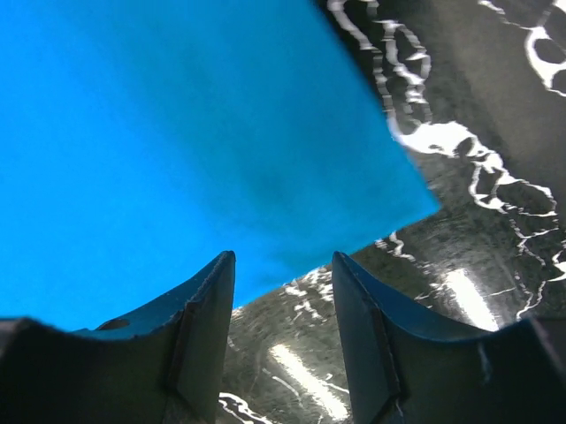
Need the left-right offset of the blue cloth seen at <178, 132> wrt the fingertips. (Unit: mm) 48 left
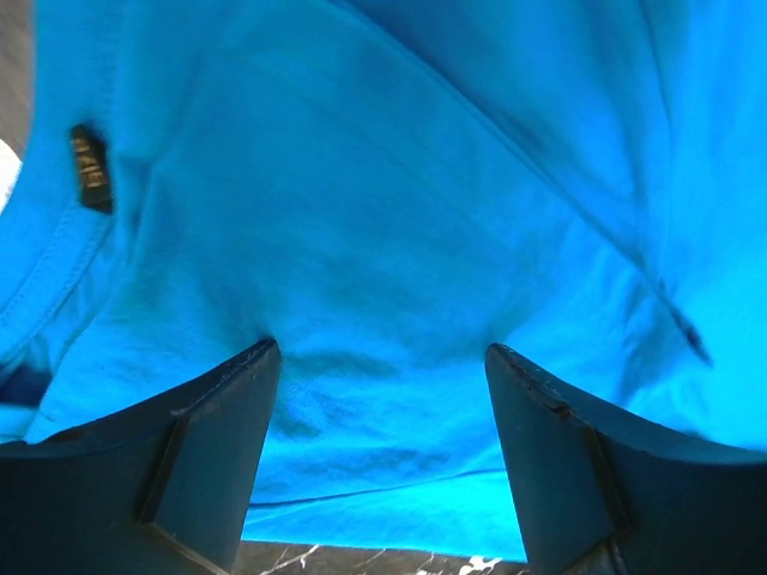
Need the left-right offset of the blue fabric seen at <392, 186> wrt the fingertips. (Unit: mm) 4 right
